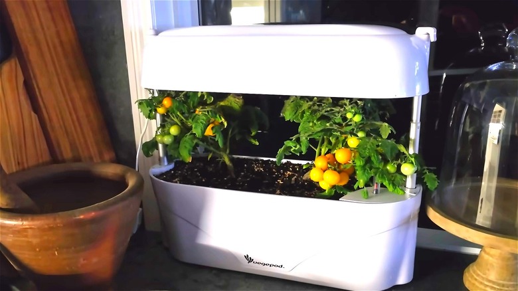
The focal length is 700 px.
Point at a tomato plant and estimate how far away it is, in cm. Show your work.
Pixel: (350, 144)
Endpoints: (282, 113), (436, 184)
Apparent span = sqrt((436 - 282)**2 + (184 - 113)**2) = 170 px
Real span ~ 27.1 cm
Distance from the camera = focal length * real span / apparent span = 700 * 27.1 / 170 = 111.6 cm
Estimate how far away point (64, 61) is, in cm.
128.5
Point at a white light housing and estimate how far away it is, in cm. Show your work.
Pixel: (291, 60)
Endpoints: (144, 58), (427, 60)
Apparent span = sqrt((427 - 144)**2 + (60 - 58)**2) = 283 px
Real span ~ 43.2 cm
Distance from the camera = focal length * real span / apparent span = 700 * 43.2 / 283 = 106.9 cm
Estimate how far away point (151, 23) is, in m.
1.267
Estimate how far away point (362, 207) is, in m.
1.084
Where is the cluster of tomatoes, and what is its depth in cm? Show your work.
Pixel: (333, 169)
Endpoints: (314, 181), (356, 145)
Apparent span = sqrt((356 - 314)**2 + (181 - 145)**2) = 55 px
Real span ~ 8.9 cm
Distance from the camera = focal length * real span / apparent span = 700 * 8.9 / 55 = 113.3 cm
